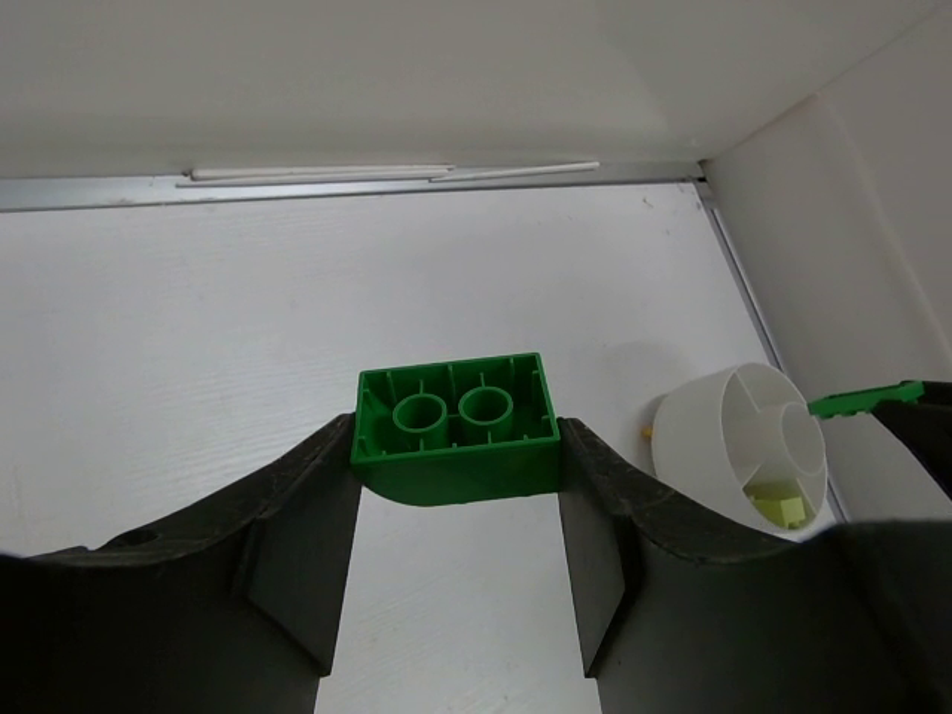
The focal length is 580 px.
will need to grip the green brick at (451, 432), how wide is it about 4.7 cm
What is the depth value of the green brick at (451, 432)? about 14.6 cm
